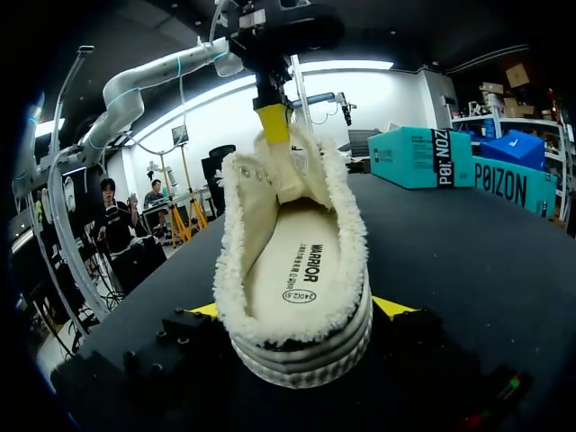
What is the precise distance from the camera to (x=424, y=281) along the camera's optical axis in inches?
4.60

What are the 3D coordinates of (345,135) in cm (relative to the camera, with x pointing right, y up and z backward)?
(81.9, 169.6, -305.6)

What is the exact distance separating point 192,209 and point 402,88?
4899 millimetres

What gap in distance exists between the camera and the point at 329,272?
10.1cm

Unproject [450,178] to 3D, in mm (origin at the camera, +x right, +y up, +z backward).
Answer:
(368, 124, -342)

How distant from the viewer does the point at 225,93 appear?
288.3cm

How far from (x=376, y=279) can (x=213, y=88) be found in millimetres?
4372

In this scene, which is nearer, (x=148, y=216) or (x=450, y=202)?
(x=450, y=202)

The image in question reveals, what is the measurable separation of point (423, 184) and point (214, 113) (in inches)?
159.93

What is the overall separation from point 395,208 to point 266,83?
10.01 inches

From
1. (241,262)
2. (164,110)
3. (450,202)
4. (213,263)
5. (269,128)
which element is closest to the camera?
(241,262)

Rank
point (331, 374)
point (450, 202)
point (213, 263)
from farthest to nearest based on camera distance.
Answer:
point (450, 202) → point (213, 263) → point (331, 374)

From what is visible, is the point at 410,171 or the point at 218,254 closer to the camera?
the point at 218,254

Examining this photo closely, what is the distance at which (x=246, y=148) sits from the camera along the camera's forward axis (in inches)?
129.81

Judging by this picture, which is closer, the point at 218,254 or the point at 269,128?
the point at 269,128

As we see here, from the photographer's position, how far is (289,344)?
0.056 meters

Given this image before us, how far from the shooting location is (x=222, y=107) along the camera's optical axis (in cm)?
301.3

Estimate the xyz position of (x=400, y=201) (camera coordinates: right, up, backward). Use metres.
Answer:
(0.186, 0.052, -0.311)

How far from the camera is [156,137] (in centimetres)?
324.3

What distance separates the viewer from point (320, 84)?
277.3 centimetres

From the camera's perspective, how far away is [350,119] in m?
1.804

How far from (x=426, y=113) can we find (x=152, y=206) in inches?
222.25

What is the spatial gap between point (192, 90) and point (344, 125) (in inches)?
129.20
